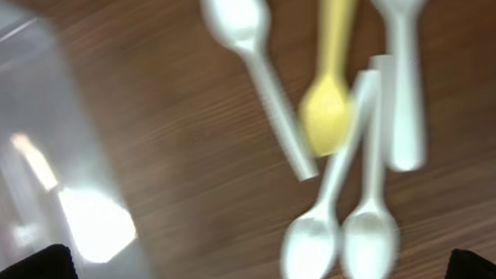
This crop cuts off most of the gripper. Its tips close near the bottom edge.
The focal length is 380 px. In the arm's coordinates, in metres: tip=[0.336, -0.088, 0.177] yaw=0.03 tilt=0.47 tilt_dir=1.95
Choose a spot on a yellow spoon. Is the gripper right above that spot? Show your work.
Yellow spoon: pixel (326, 103)
Going straight down, the gripper lands at: (304, 175)
Gap right in the image ~ 0.017 m
Gap up in the image ~ 0.053 m
Image right, in the arm's axes = (cos(yaw), sin(yaw)) = (cos(0.03), sin(0.03)) = (1.000, 0.030)
Image up, in the arm's axes = (-sin(yaw), cos(yaw)) = (-0.030, 1.000)
Move = gap right * image right + gap up * image up = 0.017 * (1.000, 0.030) + 0.053 * (-0.030, 1.000) = (0.015, 0.054) m
Goal = tip + move = (0.336, -0.088) + (0.015, 0.054) = (0.351, -0.034) m
Distance to move = sqrt(0.015**2 + 0.054**2) = 0.056 m
Lined up (within 0.02 m)? 0.056 >= 0.02, so no
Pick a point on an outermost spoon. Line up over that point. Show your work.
Outermost spoon: pixel (313, 234)
Going straight down, the gripper lands at: (304, 175)
Gap right in the image ~ 0.008 m
Gap up in the image ~ -0.043 m
Image right, in the arm's axes = (cos(yaw), sin(yaw)) = (cos(0.03), sin(0.03)) = (1.000, 0.030)
Image up, in the arm's axes = (-sin(yaw), cos(yaw)) = (-0.030, 1.000)
Move = gap right * image right + gap up * image up = 0.008 * (1.000, 0.030) + (-0.043) * (-0.030, 1.000) = (0.009, -0.043) m
Goal = tip + move = (0.336, -0.088) + (0.009, -0.043) = (0.345, -0.131) m
Distance to move = sqrt(0.009**2 + (-0.043)**2) = 0.044 m
Already lined up (within 0.02 m)? 0.044 >= 0.02, so no
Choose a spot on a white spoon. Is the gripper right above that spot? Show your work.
White spoon: pixel (232, 1)
Going straight down, the gripper lands at: (304, 175)
Gap right in the image ~ -0.052 m
Gap up in the image ~ 0.128 m
Image right, in the arm's axes = (cos(yaw), sin(yaw)) = (cos(0.03), sin(0.03)) = (1.000, 0.030)
Image up, in the arm's axes = (-sin(yaw), cos(yaw)) = (-0.030, 1.000)
Move = gap right * image right + gap up * image up = -0.052 * (1.000, 0.030) + 0.128 * (-0.030, 1.000) = (-0.056, 0.126) m
Goal = tip + move = (0.336, -0.088) + (-0.056, 0.126) = (0.280, 0.038) m
Distance to move = sqrt((-0.056)**2 + 0.126**2) = 0.138 m
Lined up (within 0.02 m)? 0.138 >= 0.02, so no
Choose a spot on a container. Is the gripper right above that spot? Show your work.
Container: pixel (1, 190)
Going straight down, the gripper lands at: (304, 175)
Gap right in the image ~ -0.265 m
Gap up in the image ~ -0.021 m
Image right, in the arm's axes = (cos(yaw), sin(yaw)) = (cos(0.03), sin(0.03)) = (1.000, 0.030)
Image up, in the arm's axes = (-sin(yaw), cos(yaw)) = (-0.030, 1.000)
Move = gap right * image right + gap up * image up = -0.265 * (1.000, 0.030) + (-0.021) * (-0.030, 1.000) = (-0.264, -0.029) m
Goal = tip + move = (0.336, -0.088) + (-0.264, -0.029) = (0.072, -0.117) m
Distance to move = sqrt((-0.264)**2 + (-0.029)**2) = 0.266 m
Lined up (within 0.02 m)? 0.266 >= 0.02, so no
